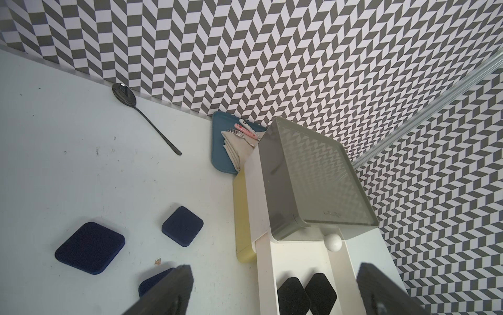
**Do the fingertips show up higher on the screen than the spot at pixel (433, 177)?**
No

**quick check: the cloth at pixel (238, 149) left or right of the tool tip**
Left

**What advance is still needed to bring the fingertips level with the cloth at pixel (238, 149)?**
Around 40 cm

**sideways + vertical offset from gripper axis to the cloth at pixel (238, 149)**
7 cm left; 9 cm down

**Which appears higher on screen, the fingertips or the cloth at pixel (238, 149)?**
The cloth at pixel (238, 149)

